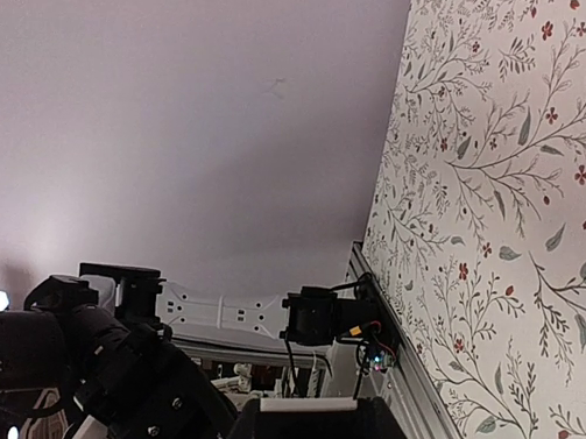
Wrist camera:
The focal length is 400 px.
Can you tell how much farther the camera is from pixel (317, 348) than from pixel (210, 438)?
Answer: approximately 68.6 cm
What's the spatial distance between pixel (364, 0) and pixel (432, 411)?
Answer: approximately 66.1 cm
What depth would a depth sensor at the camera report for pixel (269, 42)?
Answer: approximately 65.9 cm
